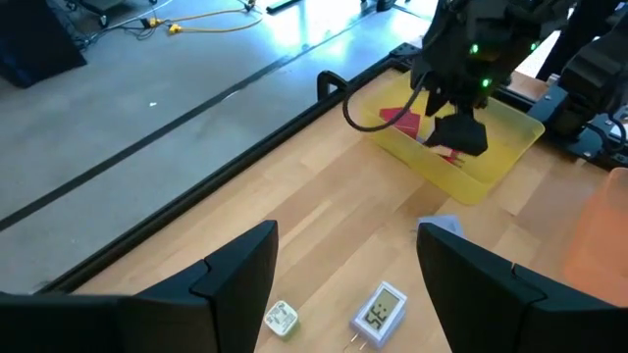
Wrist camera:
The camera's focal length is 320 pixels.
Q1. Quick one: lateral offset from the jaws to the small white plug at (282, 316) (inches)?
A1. Left 2.0 inches

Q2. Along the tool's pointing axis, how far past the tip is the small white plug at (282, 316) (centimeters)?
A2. About 19.8 centimeters

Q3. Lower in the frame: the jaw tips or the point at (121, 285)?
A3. The point at (121, 285)

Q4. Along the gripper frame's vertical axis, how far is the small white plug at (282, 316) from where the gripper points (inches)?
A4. Down 8.7 inches

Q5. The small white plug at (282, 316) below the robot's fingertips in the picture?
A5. Yes

